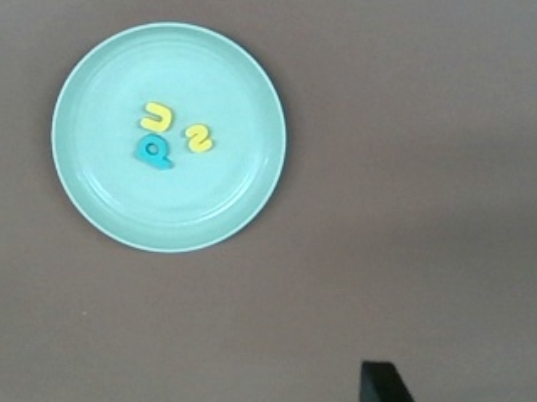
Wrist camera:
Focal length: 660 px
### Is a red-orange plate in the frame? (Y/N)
N

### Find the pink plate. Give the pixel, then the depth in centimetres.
I can't find the pink plate in this picture.

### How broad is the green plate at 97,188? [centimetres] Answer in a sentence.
It measures about 20.0 centimeters.

